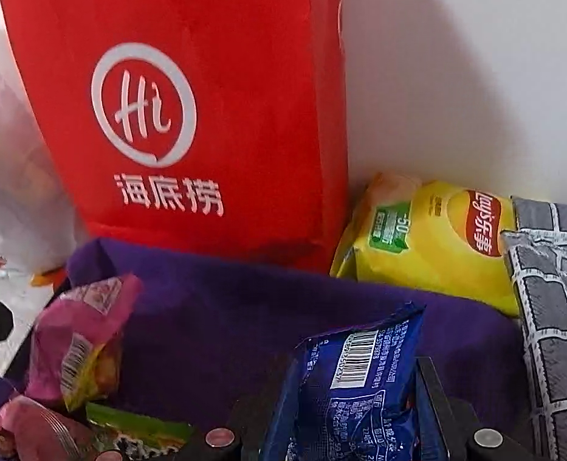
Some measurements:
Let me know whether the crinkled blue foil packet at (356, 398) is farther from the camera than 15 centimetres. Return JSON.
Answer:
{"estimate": false}
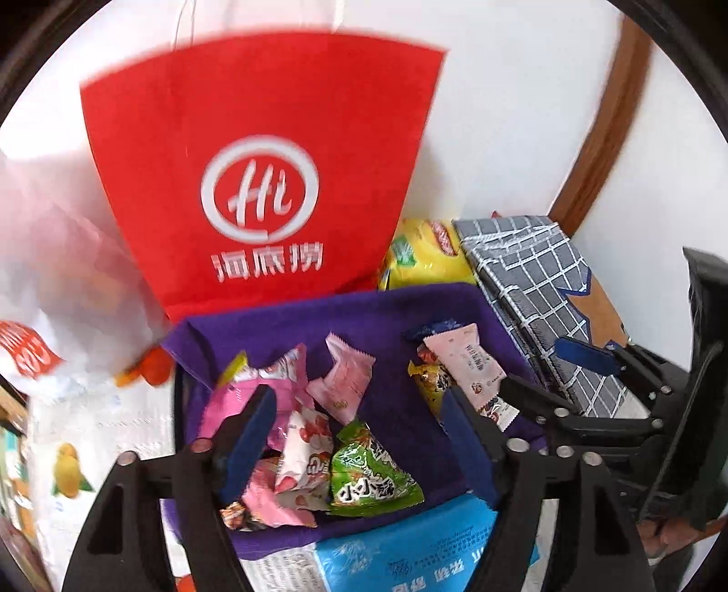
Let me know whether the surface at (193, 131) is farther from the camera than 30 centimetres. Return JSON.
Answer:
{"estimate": false}
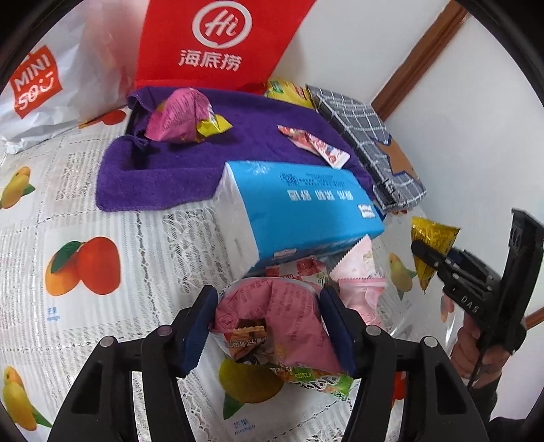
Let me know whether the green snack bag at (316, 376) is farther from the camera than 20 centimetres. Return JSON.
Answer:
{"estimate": false}
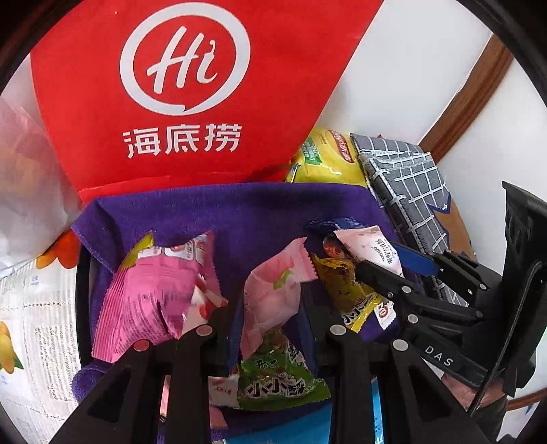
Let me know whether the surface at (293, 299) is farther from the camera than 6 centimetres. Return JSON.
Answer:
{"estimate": true}
